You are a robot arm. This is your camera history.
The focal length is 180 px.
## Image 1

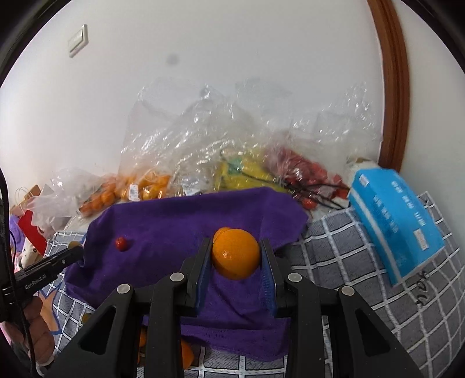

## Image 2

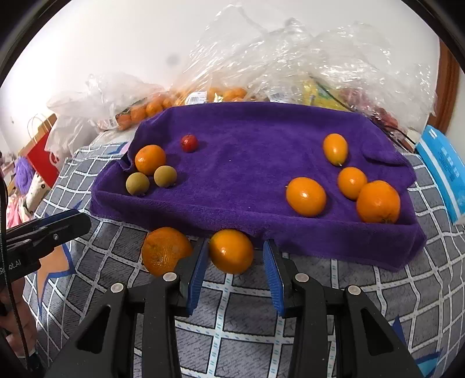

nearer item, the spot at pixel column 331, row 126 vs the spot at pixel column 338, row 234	the spot at pixel column 338, row 234
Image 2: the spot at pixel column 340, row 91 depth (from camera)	8.8 inches
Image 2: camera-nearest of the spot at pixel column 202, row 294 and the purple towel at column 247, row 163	the spot at pixel column 202, row 294
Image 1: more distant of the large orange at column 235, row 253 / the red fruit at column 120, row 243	the red fruit
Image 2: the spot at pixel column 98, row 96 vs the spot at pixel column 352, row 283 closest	the spot at pixel column 352, row 283
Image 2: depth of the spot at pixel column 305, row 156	7.9 inches
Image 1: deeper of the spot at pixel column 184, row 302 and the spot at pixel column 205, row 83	the spot at pixel column 205, row 83
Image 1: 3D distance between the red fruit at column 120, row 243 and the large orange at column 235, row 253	9.8 inches
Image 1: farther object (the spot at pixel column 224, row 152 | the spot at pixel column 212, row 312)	the spot at pixel column 224, row 152
